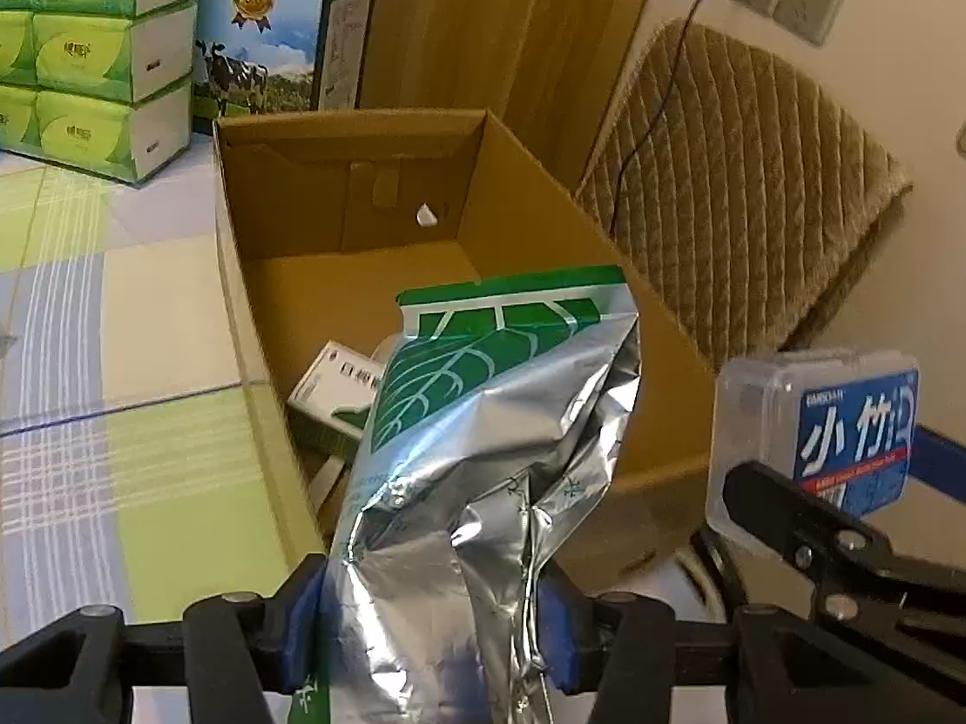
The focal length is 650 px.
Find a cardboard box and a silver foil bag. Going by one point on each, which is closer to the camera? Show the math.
Cardboard box: at (320, 192), depth ≈ 46.9 cm
Silver foil bag: at (510, 385), depth ≈ 14.1 cm
Comparison: 14.1 < 46.9
Closer: silver foil bag
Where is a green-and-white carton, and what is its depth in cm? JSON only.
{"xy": [118, 59], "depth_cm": 44.5}
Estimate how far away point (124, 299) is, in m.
0.451
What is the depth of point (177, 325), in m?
0.444
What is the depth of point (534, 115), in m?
0.911
